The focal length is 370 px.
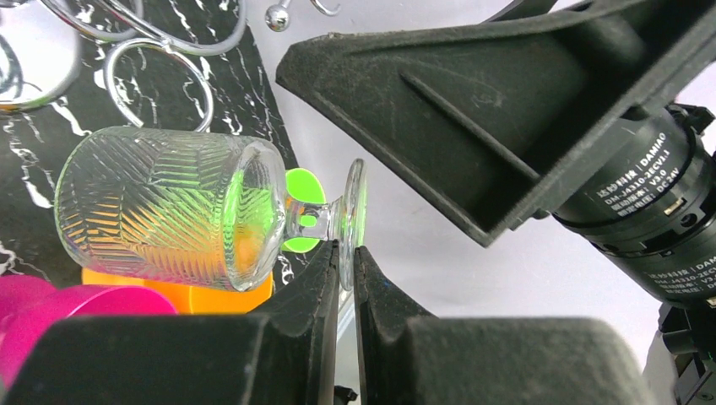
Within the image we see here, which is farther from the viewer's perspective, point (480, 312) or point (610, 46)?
point (480, 312)

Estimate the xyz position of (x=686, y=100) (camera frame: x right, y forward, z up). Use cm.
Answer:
(34.8, 37.4, 10.9)

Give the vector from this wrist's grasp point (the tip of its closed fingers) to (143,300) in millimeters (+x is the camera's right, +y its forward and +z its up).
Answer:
(-133, 86, -44)

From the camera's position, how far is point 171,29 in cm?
42.5

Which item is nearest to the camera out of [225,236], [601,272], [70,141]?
[225,236]

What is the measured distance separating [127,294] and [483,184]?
22.1cm

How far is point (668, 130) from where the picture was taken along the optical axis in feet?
0.421

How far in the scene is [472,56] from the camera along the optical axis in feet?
0.330

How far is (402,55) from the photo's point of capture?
10.1 centimetres

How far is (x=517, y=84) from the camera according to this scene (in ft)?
0.333

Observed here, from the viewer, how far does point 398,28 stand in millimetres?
469

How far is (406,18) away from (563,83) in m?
0.412

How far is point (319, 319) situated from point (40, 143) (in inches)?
14.44

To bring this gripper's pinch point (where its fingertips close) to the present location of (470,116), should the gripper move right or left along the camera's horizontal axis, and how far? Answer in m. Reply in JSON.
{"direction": "right", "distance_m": 0.036}

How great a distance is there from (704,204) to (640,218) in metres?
0.024

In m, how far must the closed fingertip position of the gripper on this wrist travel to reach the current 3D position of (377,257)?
0.556

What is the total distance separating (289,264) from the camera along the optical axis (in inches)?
23.47

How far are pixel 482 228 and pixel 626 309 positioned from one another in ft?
1.865

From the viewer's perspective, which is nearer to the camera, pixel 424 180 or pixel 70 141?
pixel 424 180

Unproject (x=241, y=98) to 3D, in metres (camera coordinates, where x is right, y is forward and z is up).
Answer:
(-0.156, 0.516, 0.153)

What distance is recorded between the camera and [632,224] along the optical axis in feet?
0.454

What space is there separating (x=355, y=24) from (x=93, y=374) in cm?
53.1

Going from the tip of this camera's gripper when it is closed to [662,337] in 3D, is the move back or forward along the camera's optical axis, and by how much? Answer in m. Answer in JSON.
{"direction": "forward", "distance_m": 0.055}

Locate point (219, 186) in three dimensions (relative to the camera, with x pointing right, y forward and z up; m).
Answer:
(-0.048, 0.133, 0.007)

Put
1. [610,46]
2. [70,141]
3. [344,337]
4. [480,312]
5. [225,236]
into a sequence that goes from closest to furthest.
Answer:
1. [610,46]
2. [225,236]
3. [70,141]
4. [480,312]
5. [344,337]

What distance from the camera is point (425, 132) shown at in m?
0.107

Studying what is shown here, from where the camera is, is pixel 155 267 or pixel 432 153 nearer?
pixel 432 153
